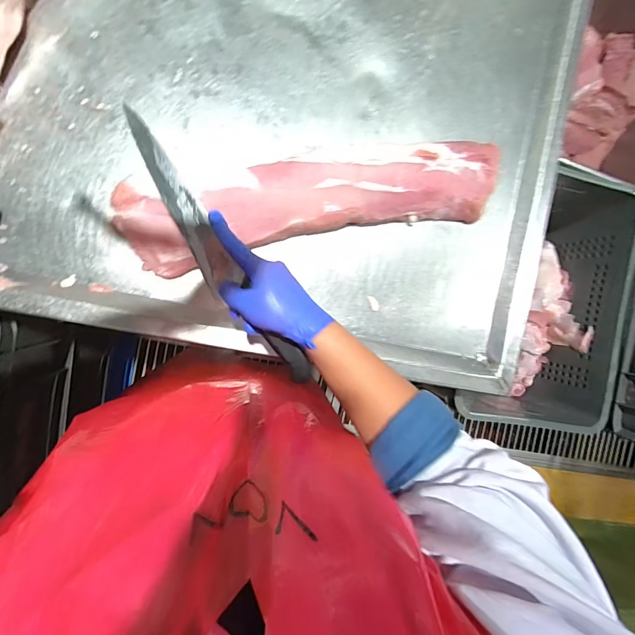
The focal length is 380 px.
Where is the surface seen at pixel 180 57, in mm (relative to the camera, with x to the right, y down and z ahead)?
(-190, -360, 520)

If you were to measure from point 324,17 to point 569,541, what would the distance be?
69.2cm

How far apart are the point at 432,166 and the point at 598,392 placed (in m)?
0.613

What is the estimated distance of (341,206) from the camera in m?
0.525

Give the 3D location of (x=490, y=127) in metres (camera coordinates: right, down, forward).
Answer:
(0.275, -0.302, 0.597)

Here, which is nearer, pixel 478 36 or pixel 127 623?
pixel 127 623

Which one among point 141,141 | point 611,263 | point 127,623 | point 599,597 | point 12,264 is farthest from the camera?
point 611,263

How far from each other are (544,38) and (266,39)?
1.432ft

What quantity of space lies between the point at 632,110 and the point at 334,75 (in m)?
1.132

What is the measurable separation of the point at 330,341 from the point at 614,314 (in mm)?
714

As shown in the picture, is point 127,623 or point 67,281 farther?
point 67,281

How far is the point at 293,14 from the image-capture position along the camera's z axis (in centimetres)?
54.4

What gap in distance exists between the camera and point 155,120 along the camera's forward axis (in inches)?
20.25

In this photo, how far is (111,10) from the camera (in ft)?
1.660

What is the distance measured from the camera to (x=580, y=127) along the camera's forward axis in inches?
45.33

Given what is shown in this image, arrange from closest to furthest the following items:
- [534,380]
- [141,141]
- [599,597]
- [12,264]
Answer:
[599,597] → [141,141] → [12,264] → [534,380]

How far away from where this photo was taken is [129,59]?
50.9 cm

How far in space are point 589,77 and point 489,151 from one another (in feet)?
2.981

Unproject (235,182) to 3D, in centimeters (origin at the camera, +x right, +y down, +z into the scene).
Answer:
(-10.7, -17.5, 48.9)

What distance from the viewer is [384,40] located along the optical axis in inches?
22.23

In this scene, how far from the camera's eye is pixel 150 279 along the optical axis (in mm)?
530

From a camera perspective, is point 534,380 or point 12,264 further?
point 534,380

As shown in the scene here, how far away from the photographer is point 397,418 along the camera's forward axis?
0.369m
